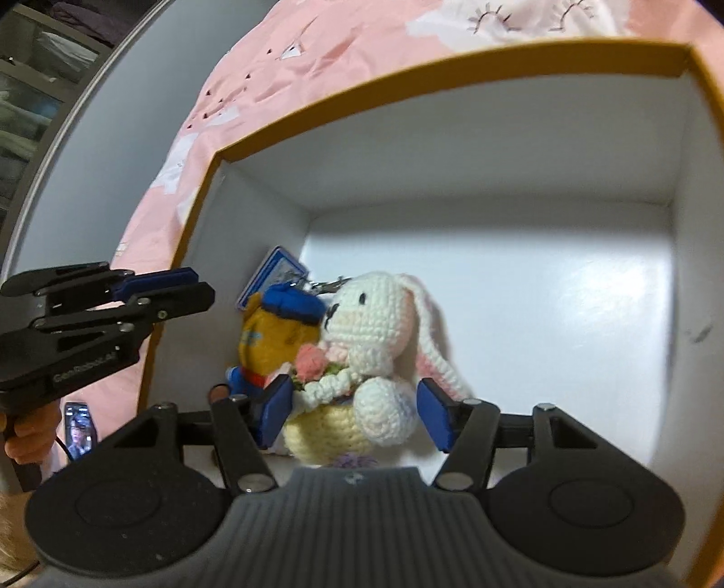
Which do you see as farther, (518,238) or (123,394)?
(123,394)

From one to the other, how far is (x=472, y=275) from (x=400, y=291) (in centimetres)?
5.8

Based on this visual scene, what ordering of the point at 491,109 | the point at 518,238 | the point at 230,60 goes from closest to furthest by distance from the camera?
the point at 491,109 → the point at 518,238 → the point at 230,60

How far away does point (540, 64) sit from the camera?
0.087 metres

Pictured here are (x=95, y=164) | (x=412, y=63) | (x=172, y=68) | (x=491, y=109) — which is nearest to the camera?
(x=491, y=109)

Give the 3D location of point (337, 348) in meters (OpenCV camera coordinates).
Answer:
(-0.009, 0.021, 0.168)

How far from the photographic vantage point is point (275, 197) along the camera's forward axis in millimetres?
271

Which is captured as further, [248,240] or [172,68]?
[172,68]

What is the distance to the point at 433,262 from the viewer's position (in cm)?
21.9

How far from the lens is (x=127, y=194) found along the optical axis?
3.682 ft

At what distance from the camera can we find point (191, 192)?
32.2 centimetres

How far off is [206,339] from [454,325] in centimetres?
17.7

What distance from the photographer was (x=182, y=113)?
3.964 feet

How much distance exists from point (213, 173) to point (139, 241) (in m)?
0.158

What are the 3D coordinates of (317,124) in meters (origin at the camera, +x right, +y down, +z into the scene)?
(-0.021, -0.099, 0.165)

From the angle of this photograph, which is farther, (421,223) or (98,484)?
(421,223)

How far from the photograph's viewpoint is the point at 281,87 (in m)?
0.386

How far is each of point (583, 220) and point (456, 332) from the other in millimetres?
104

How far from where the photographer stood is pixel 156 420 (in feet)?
0.256

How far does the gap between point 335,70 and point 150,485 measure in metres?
0.400

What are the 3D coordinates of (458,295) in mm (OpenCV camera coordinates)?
(63, -6, 202)

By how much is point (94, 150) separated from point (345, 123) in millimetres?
1417

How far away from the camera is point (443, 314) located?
206mm
